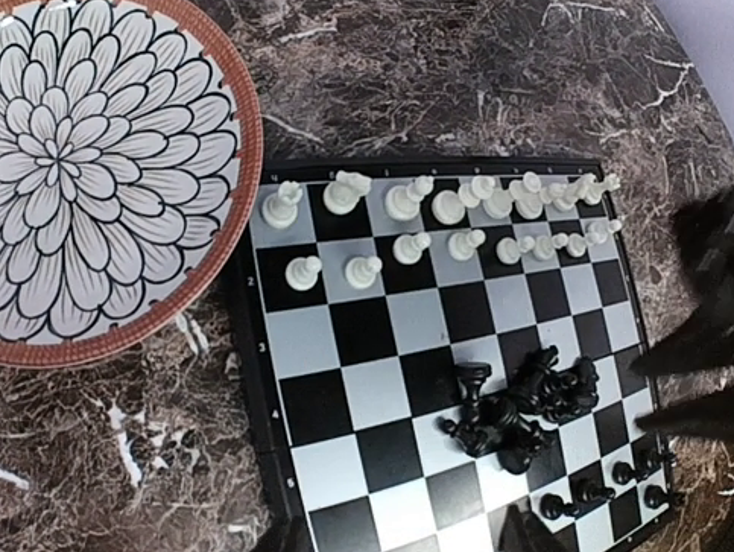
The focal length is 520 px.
Distance of the plate at (72,169) from camera < 10 centimetres?
A) No
B) Yes
A
Are the camera and the marble table at (423,32) separated by more than 23 centimetres?
A) No
B) Yes
B
Camera-to-board at (377,399) range?
A) 134 centimetres
B) 44 centimetres
C) 77 centimetres
D) 25 centimetres
D
For the spot at (84,517) and the spot at (711,472), which is farther from the camera?
A) the spot at (711,472)
B) the spot at (84,517)
A
